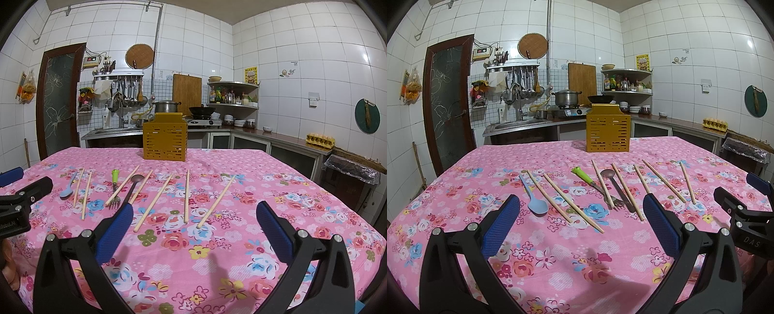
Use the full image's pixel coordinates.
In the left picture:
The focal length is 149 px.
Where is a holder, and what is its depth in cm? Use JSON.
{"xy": [165, 140], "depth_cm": 49.3}
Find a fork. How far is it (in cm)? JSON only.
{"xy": [115, 188], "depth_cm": 29.8}
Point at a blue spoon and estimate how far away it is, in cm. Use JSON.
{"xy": [68, 188], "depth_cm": 25.7}
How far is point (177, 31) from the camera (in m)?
1.519
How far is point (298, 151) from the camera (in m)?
0.968
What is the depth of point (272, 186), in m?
0.336
